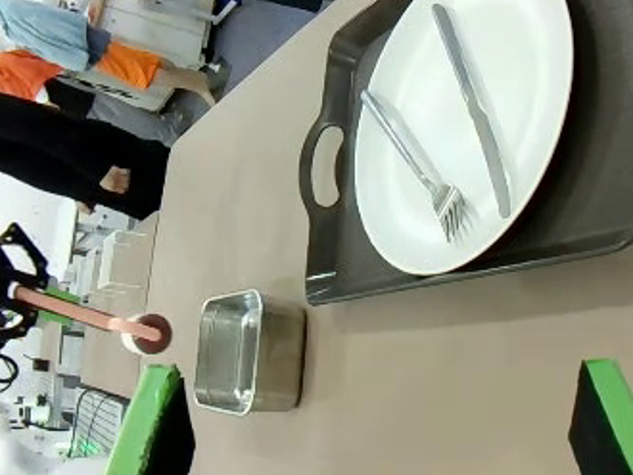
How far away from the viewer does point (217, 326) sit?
80.7 centimetres

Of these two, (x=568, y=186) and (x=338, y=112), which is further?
(x=338, y=112)

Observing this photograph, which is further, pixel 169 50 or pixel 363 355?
pixel 169 50

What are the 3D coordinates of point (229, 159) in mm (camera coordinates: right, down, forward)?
(-129, -113, 1016)

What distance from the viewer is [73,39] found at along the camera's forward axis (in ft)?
12.588

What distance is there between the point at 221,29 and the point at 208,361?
14.306 feet

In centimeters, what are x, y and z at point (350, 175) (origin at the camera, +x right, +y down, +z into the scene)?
(3.2, -5.9, 66.1)

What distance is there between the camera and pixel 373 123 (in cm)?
60.5

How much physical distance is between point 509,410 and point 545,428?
0.111ft

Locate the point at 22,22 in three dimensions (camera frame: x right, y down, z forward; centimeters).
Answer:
(-162.8, -113.7, 344.0)

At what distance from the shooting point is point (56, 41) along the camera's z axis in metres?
3.725

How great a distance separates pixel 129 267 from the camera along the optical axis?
223.7 centimetres

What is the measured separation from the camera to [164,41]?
4.603 meters

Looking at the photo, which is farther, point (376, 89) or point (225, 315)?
point (225, 315)

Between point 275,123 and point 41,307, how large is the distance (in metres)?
0.378

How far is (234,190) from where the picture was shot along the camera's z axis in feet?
3.173

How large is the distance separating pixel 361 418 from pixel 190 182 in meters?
0.695

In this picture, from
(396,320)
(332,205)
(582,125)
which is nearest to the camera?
(582,125)

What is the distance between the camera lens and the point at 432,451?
0.489m

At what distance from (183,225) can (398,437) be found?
2.387 ft

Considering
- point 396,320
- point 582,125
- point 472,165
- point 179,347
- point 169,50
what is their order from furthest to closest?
point 169,50 → point 179,347 → point 396,320 → point 472,165 → point 582,125

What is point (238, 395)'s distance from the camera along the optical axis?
782 mm

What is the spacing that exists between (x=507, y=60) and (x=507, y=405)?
0.790 ft
